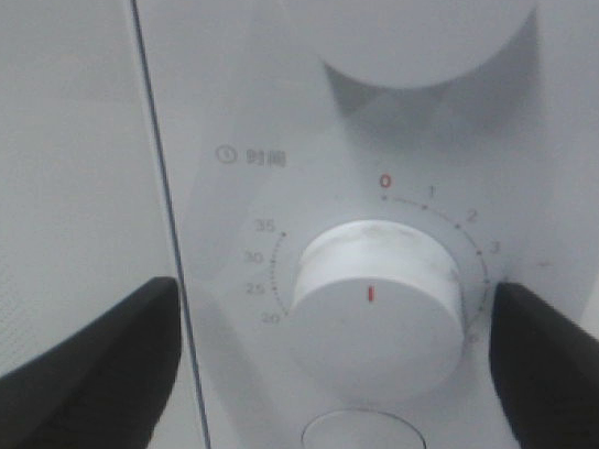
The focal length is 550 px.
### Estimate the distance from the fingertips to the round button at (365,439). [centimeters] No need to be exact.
approximately 5 centimeters

